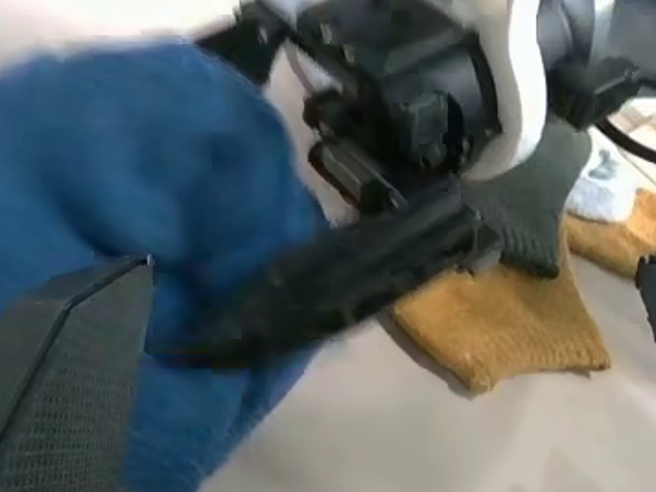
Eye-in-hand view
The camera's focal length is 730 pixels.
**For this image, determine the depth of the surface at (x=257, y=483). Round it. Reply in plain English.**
In camera coordinates, the surface at (x=257, y=483) has a depth of 15 centimetres.

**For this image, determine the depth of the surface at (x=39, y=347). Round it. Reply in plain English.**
In camera coordinates, the surface at (x=39, y=347) has a depth of 7 centimetres.

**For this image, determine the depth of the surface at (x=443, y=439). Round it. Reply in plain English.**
In camera coordinates, the surface at (x=443, y=439) has a depth of 19 centimetres.

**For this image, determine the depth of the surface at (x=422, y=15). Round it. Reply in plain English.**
In camera coordinates, the surface at (x=422, y=15) has a depth of 17 centimetres.

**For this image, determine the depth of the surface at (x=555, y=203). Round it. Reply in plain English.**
In camera coordinates, the surface at (x=555, y=203) has a depth of 29 centimetres.

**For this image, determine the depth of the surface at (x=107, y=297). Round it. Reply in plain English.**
In camera coordinates, the surface at (x=107, y=297) has a depth of 9 centimetres.

